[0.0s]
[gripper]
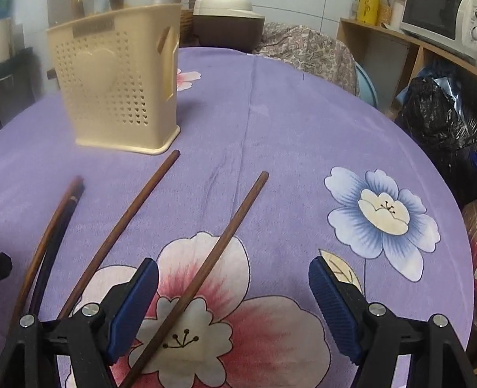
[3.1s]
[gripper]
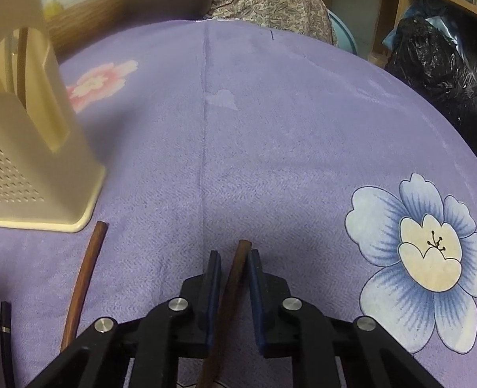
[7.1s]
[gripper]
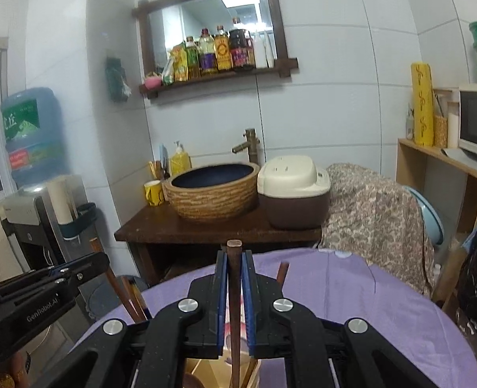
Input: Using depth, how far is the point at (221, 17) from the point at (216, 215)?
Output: 0.944 metres.
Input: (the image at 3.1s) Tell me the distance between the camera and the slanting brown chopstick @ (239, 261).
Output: 0.128 metres.
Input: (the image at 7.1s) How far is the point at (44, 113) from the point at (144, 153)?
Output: 0.561 metres.
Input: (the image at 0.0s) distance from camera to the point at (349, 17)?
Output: 0.935 metres.
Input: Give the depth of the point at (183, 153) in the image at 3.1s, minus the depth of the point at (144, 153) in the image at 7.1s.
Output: -0.982 metres.
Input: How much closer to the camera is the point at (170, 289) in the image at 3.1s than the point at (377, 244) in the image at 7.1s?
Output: 0.591 metres.
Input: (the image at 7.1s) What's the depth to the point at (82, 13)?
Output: 0.633 metres.
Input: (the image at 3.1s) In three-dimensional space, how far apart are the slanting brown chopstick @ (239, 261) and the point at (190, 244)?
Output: 0.030 metres.
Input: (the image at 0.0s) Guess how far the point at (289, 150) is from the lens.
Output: 0.272 metres.
